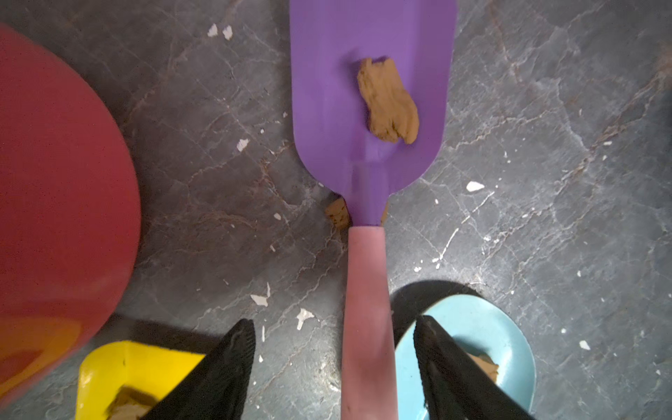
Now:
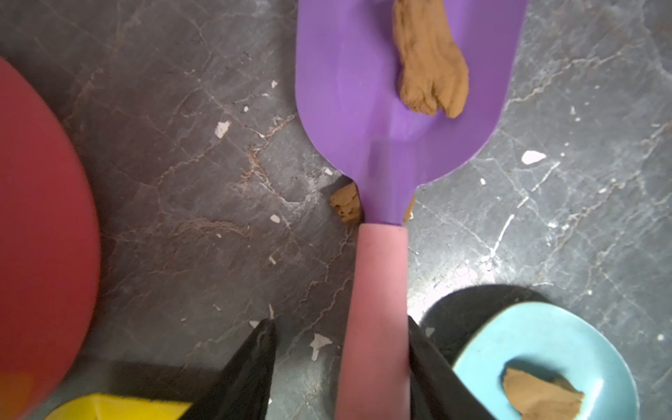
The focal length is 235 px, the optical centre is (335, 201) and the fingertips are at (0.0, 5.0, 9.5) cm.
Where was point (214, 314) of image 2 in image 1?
[223, 287]
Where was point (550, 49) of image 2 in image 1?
[491, 108]
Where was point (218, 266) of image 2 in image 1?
[230, 249]
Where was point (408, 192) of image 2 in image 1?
[383, 201]
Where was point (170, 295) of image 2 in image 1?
[190, 269]
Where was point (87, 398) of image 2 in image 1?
[119, 344]
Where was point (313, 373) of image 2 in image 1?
[297, 340]
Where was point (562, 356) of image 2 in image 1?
[487, 338]
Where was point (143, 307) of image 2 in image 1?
[167, 277]
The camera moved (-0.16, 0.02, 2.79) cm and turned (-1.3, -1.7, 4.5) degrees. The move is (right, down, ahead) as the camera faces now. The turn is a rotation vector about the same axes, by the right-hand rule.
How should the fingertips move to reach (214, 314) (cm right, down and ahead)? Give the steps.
In image 1: (223, 287)
Lens distortion: small
Corrected for the turn = (223, 287) rotated by (1.3, 1.7, -4.5) degrees = (239, 288)
Parallax in y = 288 - 314 = -26 px
Pixels from centre = 288 - 201 = 87 px
Depth = (focal length × move down - pixels from centre × move ahead) / parallax = (235 × 0.02 - 87 × 2.79) / (-26) = (4.7 - 242.73) / (-26) = -238.03 / (-26) = 9.2 cm
Right of the camera ≈ -4.7 cm
Down from the camera ≈ 4.2 cm
From the fingertips = (right, down, depth) - fingertips = (-4.7, 4.2, 9.2) - (0.0, 5.0, 9.5) = (-4.7, -0.8, -0.3) cm
Is that point where the fingertips would close? maybe
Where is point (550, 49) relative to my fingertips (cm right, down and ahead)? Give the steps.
In image 1: (491, 108)
Lens distortion: small
Corrected for the turn = (491, 108) rotated by (1.3, 1.7, -4.5) degrees = (495, 87)
Parallax in x = 495 - 550 = -55 px
Pixels from centre = 495 - 335 = 160 px
Depth = (focal length × move right - pixels from centre × move ahead) / parallax = (235 × (-0.16) - 160 × 2.79) / (-55) = (-37.6 - 446.4) / (-55) = -484 / (-55) = 8.8 cm
Right of the camera ≈ 8.1 cm
Down from the camera ≈ -5.3 cm
From the fingertips = (right, down, depth) - fingertips = (8.1, -5.3, 8.8) - (0.0, 5.0, 9.5) = (8.1, -10.3, -0.7) cm
Is that point where the fingertips would close? no
